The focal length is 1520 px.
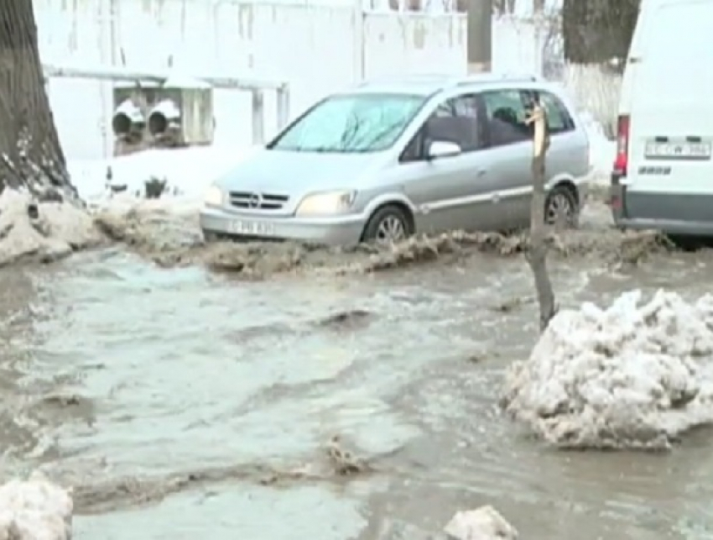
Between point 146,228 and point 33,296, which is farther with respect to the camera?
point 146,228

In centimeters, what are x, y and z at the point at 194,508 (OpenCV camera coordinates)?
(-65, 96, 611)

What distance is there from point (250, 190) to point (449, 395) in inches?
196

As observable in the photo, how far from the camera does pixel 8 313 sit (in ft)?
34.6

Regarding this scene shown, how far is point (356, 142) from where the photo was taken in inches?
517

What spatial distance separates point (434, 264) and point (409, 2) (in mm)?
24500

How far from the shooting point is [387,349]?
9227mm

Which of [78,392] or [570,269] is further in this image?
[570,269]

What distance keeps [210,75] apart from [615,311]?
17.1 meters

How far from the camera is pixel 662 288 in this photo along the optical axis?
11461mm

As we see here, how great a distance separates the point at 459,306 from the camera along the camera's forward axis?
10805mm

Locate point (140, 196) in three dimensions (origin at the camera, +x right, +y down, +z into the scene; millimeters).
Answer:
(-2438, -833, 17141)

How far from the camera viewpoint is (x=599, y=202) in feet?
55.7

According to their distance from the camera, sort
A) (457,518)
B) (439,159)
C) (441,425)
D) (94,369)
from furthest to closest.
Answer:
(439,159)
(94,369)
(441,425)
(457,518)

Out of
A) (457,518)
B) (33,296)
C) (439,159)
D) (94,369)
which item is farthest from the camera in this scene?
(439,159)

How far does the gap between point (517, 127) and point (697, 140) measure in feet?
7.77

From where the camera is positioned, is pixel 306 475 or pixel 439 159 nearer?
pixel 306 475

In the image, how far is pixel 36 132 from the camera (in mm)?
14492

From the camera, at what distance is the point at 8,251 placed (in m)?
12.5

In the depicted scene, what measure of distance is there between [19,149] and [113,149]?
7152mm

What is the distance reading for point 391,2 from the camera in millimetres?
35062

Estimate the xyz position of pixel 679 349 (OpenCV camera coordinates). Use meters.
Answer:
(1.55, 0.38, 7.32)

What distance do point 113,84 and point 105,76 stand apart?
18cm
